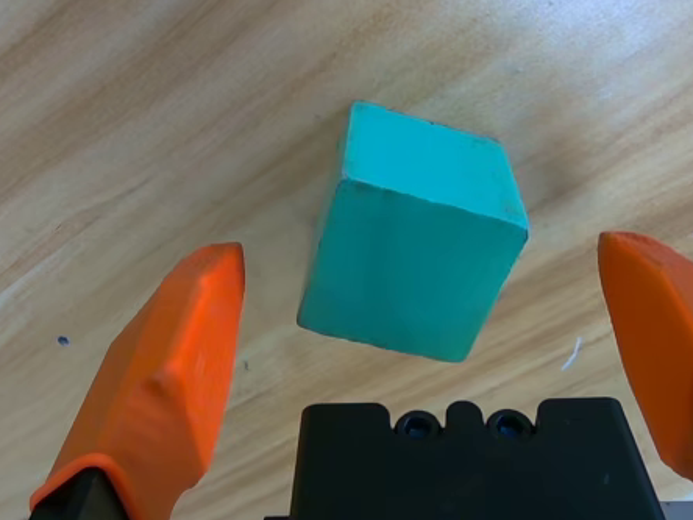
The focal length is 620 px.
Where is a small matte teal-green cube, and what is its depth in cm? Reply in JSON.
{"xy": [422, 241], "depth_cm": 12.4}
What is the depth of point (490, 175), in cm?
13.6
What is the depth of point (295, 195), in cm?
16.6
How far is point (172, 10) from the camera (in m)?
0.140
